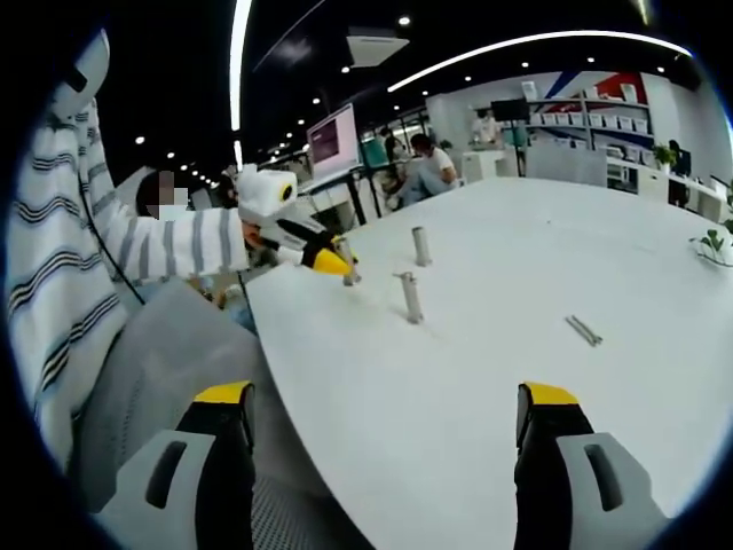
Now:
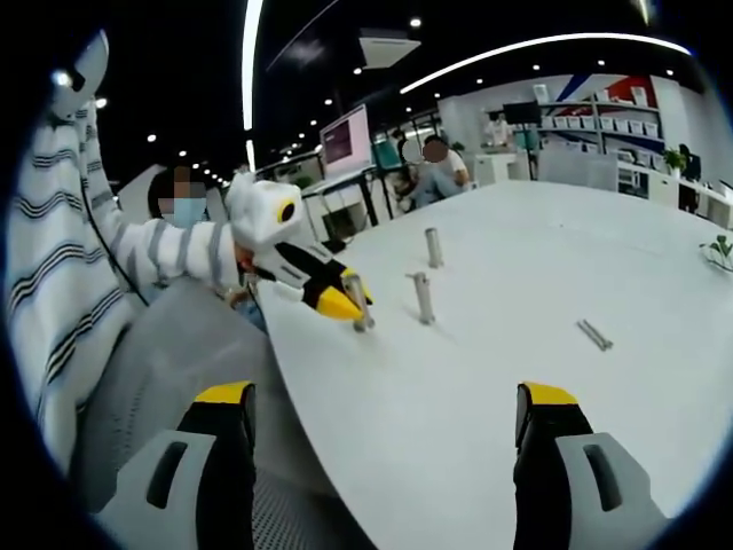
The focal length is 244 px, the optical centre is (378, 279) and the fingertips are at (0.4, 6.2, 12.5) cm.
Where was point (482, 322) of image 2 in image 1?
[471, 320]
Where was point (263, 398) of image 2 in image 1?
[260, 398]
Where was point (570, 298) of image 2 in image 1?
[558, 294]
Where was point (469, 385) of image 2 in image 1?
[459, 383]
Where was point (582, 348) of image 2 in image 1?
[572, 344]
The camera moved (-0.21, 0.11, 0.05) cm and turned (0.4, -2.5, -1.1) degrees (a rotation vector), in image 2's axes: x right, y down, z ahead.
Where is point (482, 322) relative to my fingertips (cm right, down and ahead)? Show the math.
Same point in image 1: (471, 320)
Lens distortion: small
With the camera's turn undone = (471, 320) rotated by (-0.4, 2.5, 1.1) degrees = (483, 324)
Disparity in y = 324 - 322 = 2 px, too small to triangulate
Depth: about 25.6 cm
Right of the camera: about 11.8 cm
Down from the camera: about 4.8 cm
Offset = (right, down, depth) - fingertips = (11.8, 4.8, 25.6) - (0.4, 6.2, 12.5) = (11.4, -1.4, 13.1) cm
Between the fingers? no
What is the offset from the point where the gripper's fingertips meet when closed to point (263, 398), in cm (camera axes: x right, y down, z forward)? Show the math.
Same point in image 1: (260, 398)
Lens distortion: too large to triangulate
Depth: about 23.1 cm
Right of the camera: about -13.0 cm
Down from the camera: about 13.4 cm
Offset = (right, down, depth) - fingertips = (-13.0, 13.4, 23.1) - (0.4, 6.2, 12.5) = (-13.4, 7.2, 10.6) cm
Between the fingers? no
